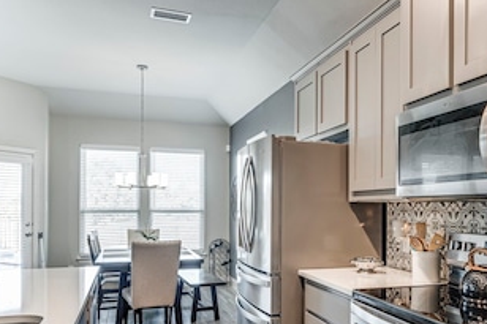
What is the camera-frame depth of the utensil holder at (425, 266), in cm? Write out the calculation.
Opposite edges: (425, 250), (425, 283)
Actual size across the line of sight ≈ 17.0 cm
Size in pixels = 283 - 250 = 33 px
Focal length ≈ 460 px
Depth = focal length · actual size / size in pixels = 460 · 17.0 / 33 = 237.0 cm
